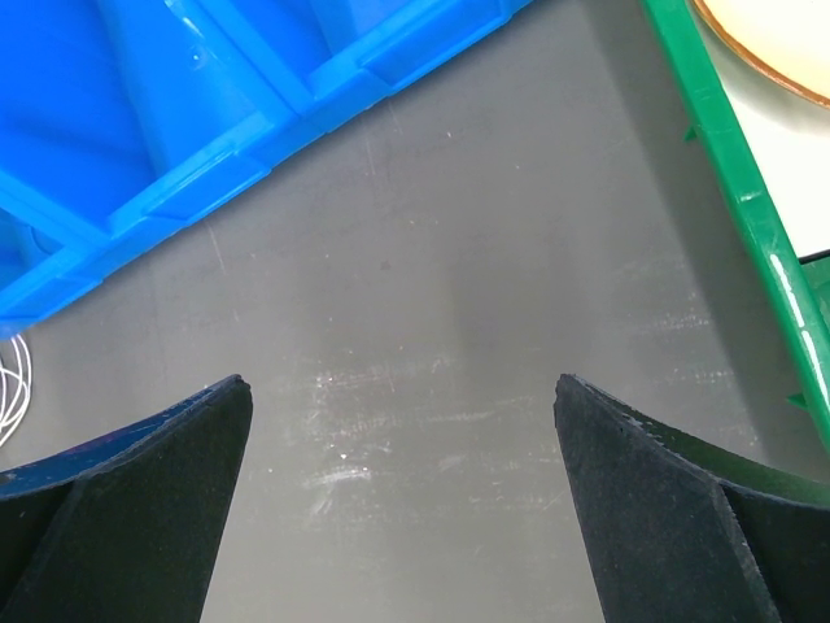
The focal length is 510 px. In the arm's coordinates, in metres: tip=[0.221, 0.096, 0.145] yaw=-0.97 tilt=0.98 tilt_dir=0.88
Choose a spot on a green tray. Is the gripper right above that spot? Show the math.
Green tray: pixel (799, 288)
Where the gripper would land: (500, 365)
Offset right in the picture ≈ 0.119 m
Offset up in the picture ≈ 0.032 m
Picture right, in the arm's axes = (cos(yaw), sin(yaw)) = (cos(-0.97), sin(-0.97)) = (0.565, -0.825)
Picture up, in the arm's axes = (-sin(yaw), cos(yaw)) = (0.825, 0.565)
Move = offset right × picture right + offset up × picture up = 0.119 × (0.565, -0.825) + 0.032 × (0.825, 0.565) = (0.094, -0.080) m
Goal = tip + move = (0.221, 0.096) + (0.094, -0.080) = (0.315, 0.016) m
Distance to move = √(0.094² + (-0.080)²) = 0.123 m
Lined up (within 0.02 m)? 0.123 ≥ 0.02, so no
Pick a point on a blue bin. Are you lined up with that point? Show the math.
Blue bin: pixel (148, 109)
Where the gripper would land: (500, 365)
Offset right in the picture ≈ -0.247 m
Offset up in the picture ≈ 0.177 m
Picture right, in the arm's axes = (cos(yaw), sin(yaw)) = (cos(-0.97), sin(-0.97)) = (0.565, -0.825)
Picture up, in the arm's axes = (-sin(yaw), cos(yaw)) = (0.825, 0.565)
Move = offset right × picture right + offset up × picture up = -0.247 × (0.565, -0.825) + 0.177 × (0.825, 0.565) = (0.006, 0.304) m
Goal = tip + move = (0.221, 0.096) + (0.006, 0.304) = (0.227, 0.400) m
Distance to move = √(0.006² + 0.304²) = 0.304 m
Lined up (within 0.02 m)? 0.304 ≥ 0.02, so no
